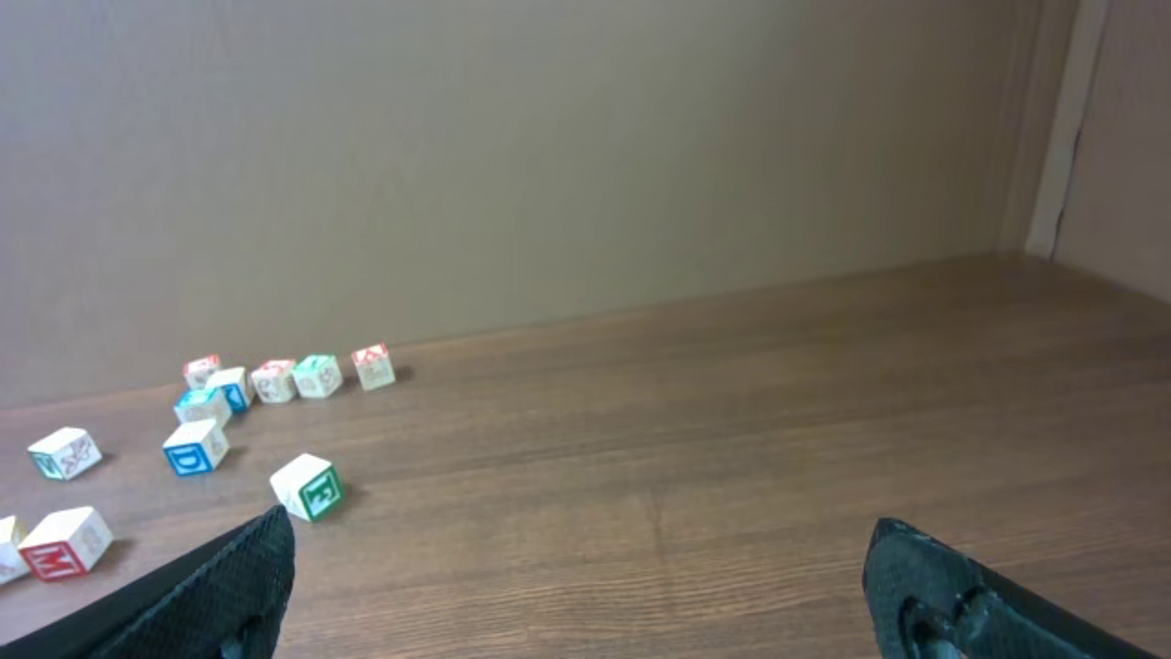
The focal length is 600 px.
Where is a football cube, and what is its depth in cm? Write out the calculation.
Location: (306, 484)
Opposite edges: (290, 463), (328, 511)
Apparent span = sqrt((328 - 290)^2 + (511 - 463)^2) = 61 px
Real span: about 4.1 cm
Depth = focal length * real span / apparent span = 600 * 4.1 / 61 = 40.3 cm
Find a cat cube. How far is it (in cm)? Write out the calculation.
Location: (66, 454)
Opposite edges: (53, 432), (76, 474)
Apparent span = sqrt((76 - 53)^2 + (474 - 432)^2) = 48 px
Real span: about 4.0 cm
Depth = focal length * real span / apparent span = 600 * 4.0 / 48 = 50.0 cm
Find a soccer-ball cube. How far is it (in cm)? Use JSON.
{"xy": [315, 374], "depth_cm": 54.7}
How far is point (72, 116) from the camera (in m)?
0.52
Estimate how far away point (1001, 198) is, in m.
0.65
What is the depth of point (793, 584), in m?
0.30
